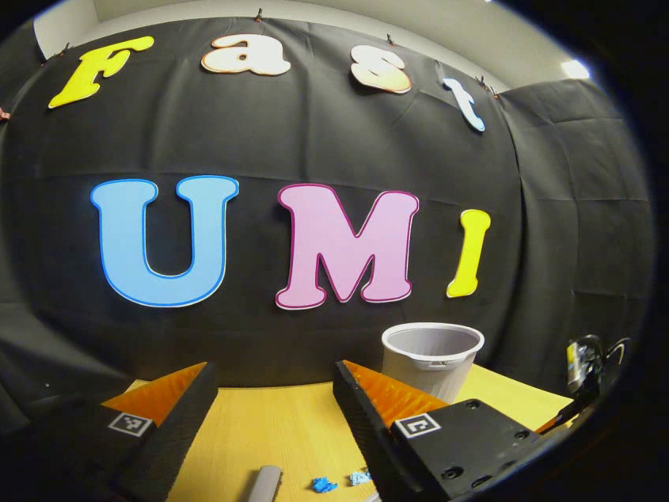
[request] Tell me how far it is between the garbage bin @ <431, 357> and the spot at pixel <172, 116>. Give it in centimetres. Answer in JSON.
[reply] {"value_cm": 74.7}
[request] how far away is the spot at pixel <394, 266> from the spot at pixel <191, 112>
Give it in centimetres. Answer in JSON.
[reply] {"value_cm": 62.5}
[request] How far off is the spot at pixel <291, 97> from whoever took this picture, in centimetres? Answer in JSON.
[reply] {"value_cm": 47.5}
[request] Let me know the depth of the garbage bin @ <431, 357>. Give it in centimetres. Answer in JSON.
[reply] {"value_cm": 39.1}
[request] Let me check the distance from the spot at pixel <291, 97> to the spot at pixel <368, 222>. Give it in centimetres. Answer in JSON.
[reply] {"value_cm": 37.2}
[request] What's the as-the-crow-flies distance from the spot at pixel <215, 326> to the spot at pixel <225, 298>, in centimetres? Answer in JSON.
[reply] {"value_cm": 7.9}
